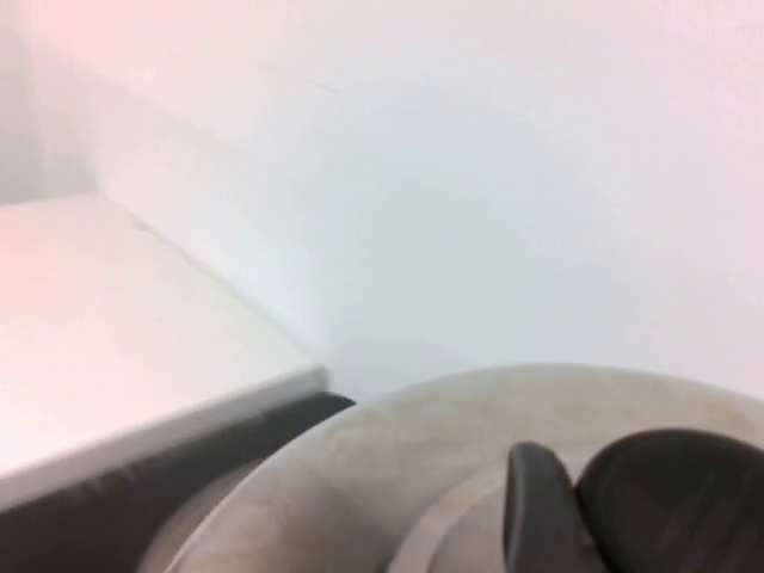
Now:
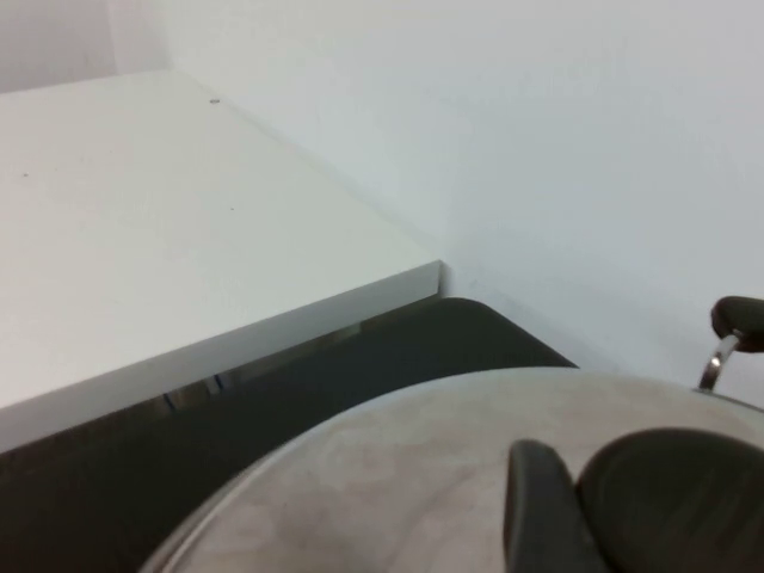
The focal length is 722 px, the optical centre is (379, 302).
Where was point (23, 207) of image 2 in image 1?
out of view
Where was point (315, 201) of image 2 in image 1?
[226, 316]
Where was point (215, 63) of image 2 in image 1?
[142, 199]
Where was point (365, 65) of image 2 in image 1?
[266, 221]
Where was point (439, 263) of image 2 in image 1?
[320, 366]
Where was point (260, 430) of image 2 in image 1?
[190, 492]
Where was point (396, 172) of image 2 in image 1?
[289, 298]
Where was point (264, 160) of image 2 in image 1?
[183, 281]
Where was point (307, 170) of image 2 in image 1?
[219, 289]
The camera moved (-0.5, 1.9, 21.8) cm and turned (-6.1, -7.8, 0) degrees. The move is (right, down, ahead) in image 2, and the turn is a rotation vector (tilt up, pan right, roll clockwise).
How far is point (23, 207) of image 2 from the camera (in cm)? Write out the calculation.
In image 1: out of view, so can't triangulate
Depth by eye ≈ 67.0 cm
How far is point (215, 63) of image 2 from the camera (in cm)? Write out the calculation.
In image 1: (142, 199)
Lens distortion: small
With the camera's turn undone = (142, 199) rotated by (6.1, 7.8, 0) degrees = (243, 124)
Parallax in y = 124 - 63 = 61 px
Pixels from centre = 124 - 302 = -178 px
Depth = (focal length · move down - pixels from centre · move ahead) / parallax = (722 · 1.9 - (-178) · 21.8) / 61 = (1371.8 - (-3880.4)) / 61 = 5252.2 / 61 = 86.1 cm
